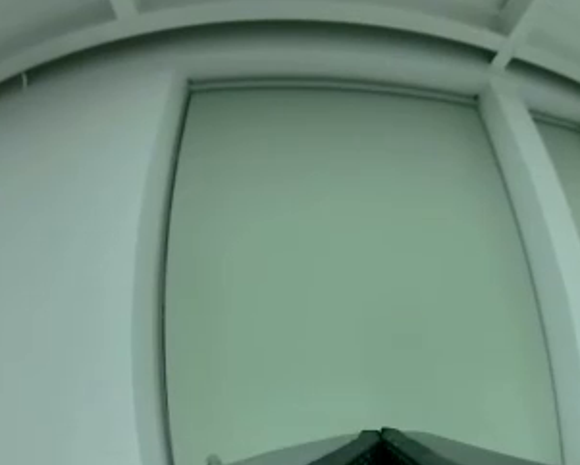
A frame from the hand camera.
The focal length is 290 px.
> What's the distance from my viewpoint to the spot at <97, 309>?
about 86.5 centimeters
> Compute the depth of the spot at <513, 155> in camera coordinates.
about 118.5 centimeters
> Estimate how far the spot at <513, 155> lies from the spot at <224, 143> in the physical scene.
about 138.1 centimeters
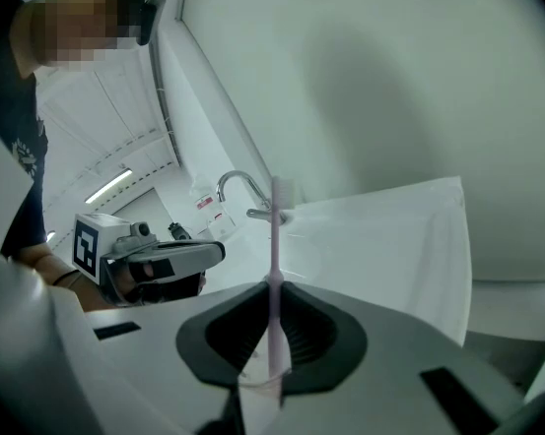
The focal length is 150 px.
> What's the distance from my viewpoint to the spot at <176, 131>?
about 183.2 centimeters
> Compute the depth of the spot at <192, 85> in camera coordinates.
about 61.7 centimeters
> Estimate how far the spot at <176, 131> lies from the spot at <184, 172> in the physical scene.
about 245.7 centimeters
